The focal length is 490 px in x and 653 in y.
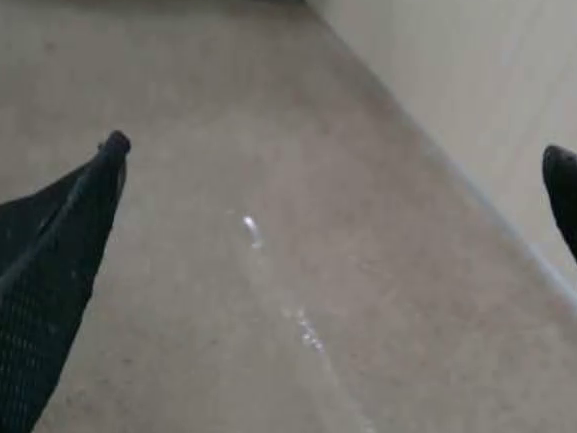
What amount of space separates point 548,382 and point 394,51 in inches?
18.37

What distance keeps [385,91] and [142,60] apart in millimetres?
415

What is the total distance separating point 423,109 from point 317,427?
0.522 m

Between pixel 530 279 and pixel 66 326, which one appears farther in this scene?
pixel 530 279

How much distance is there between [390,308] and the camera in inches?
19.49

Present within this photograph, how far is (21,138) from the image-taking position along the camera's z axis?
1.478 feet

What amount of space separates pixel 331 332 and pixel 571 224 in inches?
13.54

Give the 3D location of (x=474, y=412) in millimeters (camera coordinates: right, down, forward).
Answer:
(170, 134, 451)

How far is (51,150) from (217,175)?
6.23 inches

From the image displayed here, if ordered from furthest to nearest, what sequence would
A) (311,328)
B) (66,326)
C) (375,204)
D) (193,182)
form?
1. (375,204)
2. (193,182)
3. (311,328)
4. (66,326)

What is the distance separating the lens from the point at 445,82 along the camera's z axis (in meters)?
0.758

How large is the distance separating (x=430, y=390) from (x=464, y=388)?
0.041 m

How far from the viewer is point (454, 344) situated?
1.631 feet

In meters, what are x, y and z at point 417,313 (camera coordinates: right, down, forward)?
(0.133, 0.075, 0.506)

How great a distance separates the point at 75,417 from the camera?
31.6 centimetres

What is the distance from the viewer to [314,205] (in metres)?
0.551

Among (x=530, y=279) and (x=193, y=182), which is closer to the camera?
(x=193, y=182)

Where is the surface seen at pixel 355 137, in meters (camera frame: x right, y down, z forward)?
(0.095, -0.084, 0.688)

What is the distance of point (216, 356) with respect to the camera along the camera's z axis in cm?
38.2

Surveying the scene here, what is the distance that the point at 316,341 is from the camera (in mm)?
430

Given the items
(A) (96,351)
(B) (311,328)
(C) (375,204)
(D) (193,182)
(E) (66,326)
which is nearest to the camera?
(E) (66,326)

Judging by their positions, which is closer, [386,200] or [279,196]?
[279,196]

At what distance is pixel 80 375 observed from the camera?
33.4 cm
